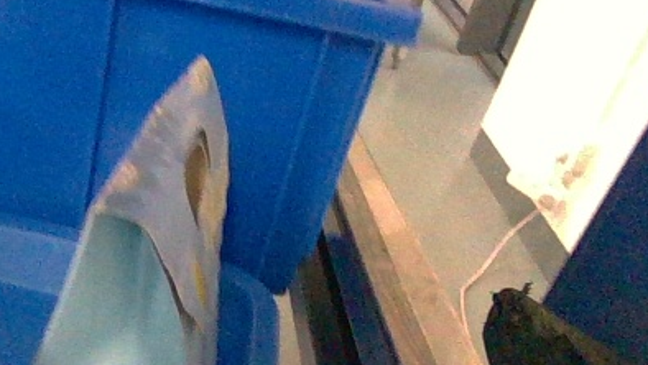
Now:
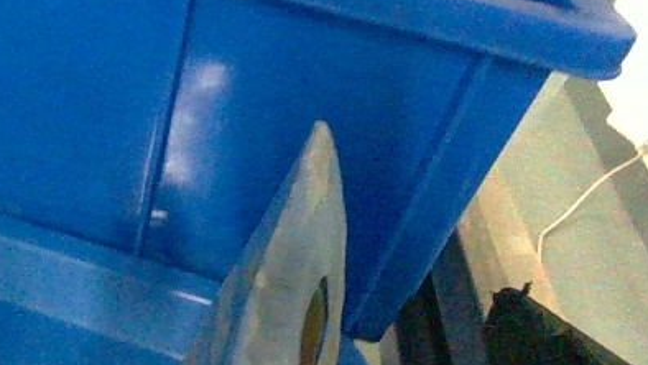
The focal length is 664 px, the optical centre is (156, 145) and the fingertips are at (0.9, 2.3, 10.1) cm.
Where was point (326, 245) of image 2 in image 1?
[205, 116]
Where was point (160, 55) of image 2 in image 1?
[93, 53]
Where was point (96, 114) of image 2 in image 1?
[45, 107]
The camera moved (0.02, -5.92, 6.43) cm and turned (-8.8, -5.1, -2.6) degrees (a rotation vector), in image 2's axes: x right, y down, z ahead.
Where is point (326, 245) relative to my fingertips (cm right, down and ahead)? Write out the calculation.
Match in image 1: (205, 116)
Lens distortion: small
Without the rotation = (205, 116) rotated by (8.8, 5.1, 2.6) degrees = (270, 15)
Disparity in y = 15 - 245 = -230 px
Pixels from centre = 15 - 145 = -130 px
Depth = (focal length * move down - pixels from centre * move ahead) / disparity = (664 * (-5.92) - (-130) * 6.43) / (-230) = (-3930.88 - (-835.9)) / (-230) = -3094.98 / (-230) = 13.5 cm
Right of the camera = (x - centre x) * depth / focal length = (326 - 156) * 13.5 / 664 = 3.5 cm
Down from the camera = (y - centre y) * depth / focal length = (245 - 145) * 13.5 / 664 = 2.0 cm
Offset = (right, down, depth) - fingertips = (3.5, 2.0, 13.5) - (0.9, 2.3, 10.1) = (2.6, -0.3, 3.4) cm
Between the fingers? no
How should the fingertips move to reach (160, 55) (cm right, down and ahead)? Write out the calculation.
Match in image 1: (93, 53)
Lens distortion: small
Without the rotation = (93, 53) rotated by (8.8, 5.1, 2.6) degrees = (158, -55)
Disparity in y = -55 - 55 = -110 px
Pixels from centre = -55 - 145 = -200 px
Depth = (focal length * move down - pixels from centre * move ahead) / disparity = (664 * (-5.92) - (-200) * 6.43) / (-110) = (-3930.88 - (-1286)) / (-110) = -2644.88 / (-110) = 24.0 cm
Right of the camera = (x - centre x) * depth / focal length = (160 - 156) * 24.0 / 664 = 0.1 cm
Down from the camera = (y - centre y) * depth / focal length = (55 - 145) * 24.0 / 664 = -3.3 cm
Offset = (right, down, depth) - fingertips = (0.1, -3.3, 24.0) - (0.9, 2.3, 10.1) = (-0.8, -5.6, 13.9) cm
Between the fingers? no
